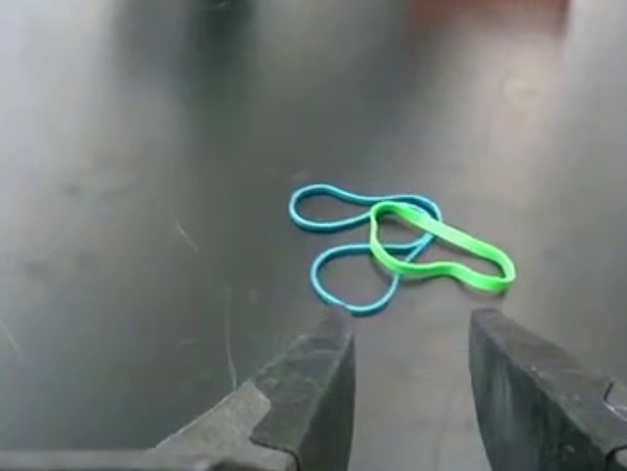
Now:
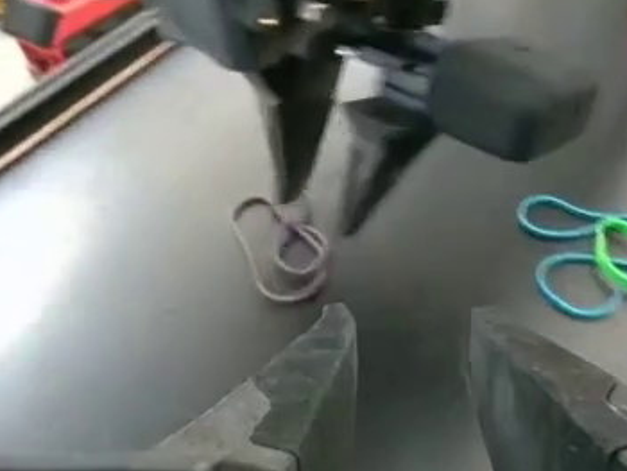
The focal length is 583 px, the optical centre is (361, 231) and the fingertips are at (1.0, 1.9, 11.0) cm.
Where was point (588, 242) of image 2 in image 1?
[363, 230]
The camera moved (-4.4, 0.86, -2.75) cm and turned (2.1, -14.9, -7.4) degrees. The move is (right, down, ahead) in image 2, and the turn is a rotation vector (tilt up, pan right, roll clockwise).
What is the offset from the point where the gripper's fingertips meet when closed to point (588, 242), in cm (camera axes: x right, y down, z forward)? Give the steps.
In image 1: (363, 230)
Lens distortion: small
With the camera's turn undone = (363, 230) rotated by (-2.1, 14.9, 7.4) degrees = (517, 262)
Disparity in x = 517 − 588 = -71 px
Pixels from centre = 517 − 361 = 156 px
Depth = (focal length × move right − pixels from centre × move ahead) / disparity = (583 × (-4.4) − 156 × (-2.75)) / (-71) = (-2565.2 − (-429)) / (-71) = -2136.2 / (-71) = 30.1 cm
Right of the camera = (x − centre x) × depth / focal length = (588 − 361) × 30.1 / 583 = 11.7 cm
Down from the camera = (y − centre y) × depth / focal length = (242 − 231) × 30.1 / 583 = 0.6 cm
From the fingertips = (right, down, depth) − fingertips = (11.7, 0.6, 30.1) − (1.0, 1.9, 11.0) = (10.7, -1.3, 19.1) cm
Between the fingers? no
